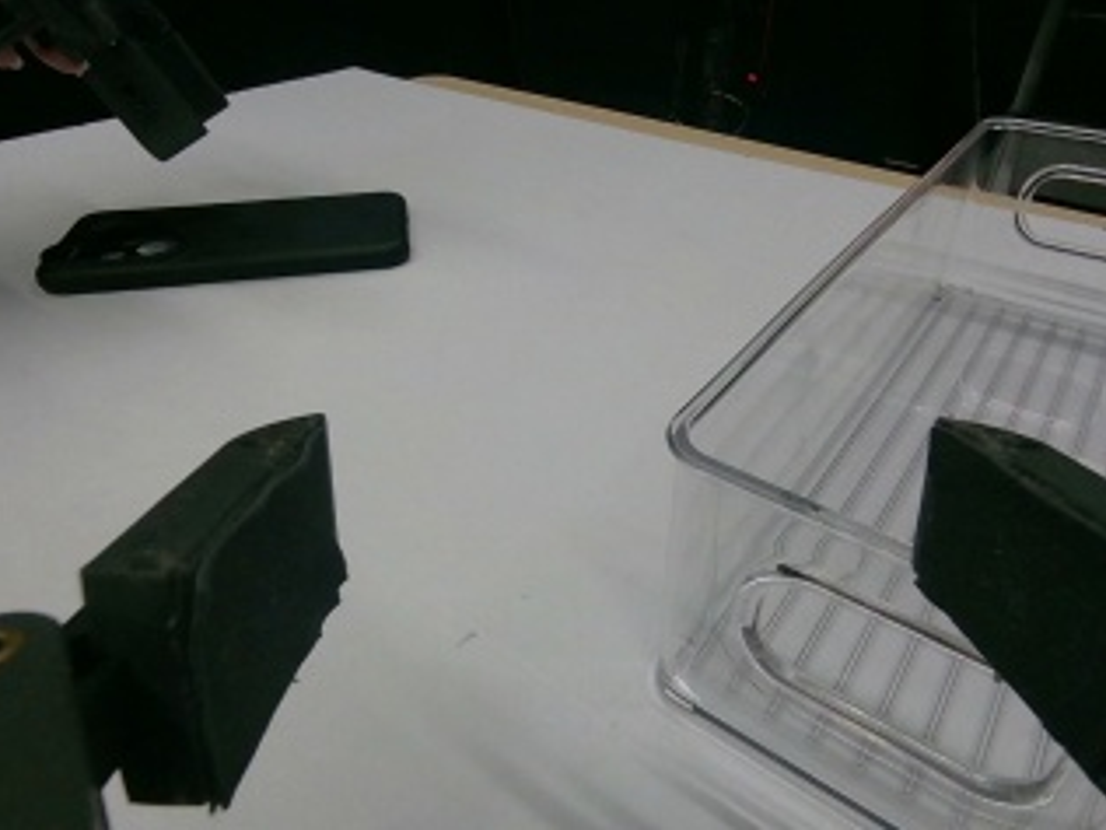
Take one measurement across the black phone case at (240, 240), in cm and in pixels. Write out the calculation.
Real size: about 16.3 cm
Edges: (45, 256), (407, 228)
Size in the image = sqrt((407 - 45)^2 + (256 - 228)^2) = 363 px
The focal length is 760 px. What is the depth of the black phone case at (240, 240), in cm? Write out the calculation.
Distance = focal length * real size / size in the image = 760 * 16.3 / 363 = 34.1 cm
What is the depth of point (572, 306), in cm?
32.8
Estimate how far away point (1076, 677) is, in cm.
7.3
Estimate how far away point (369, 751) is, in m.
0.165
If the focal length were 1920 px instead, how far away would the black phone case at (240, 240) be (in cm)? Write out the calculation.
Distance = focal length * real size / size in the image = 1920 * 16.3 / 363 = 86.2 cm
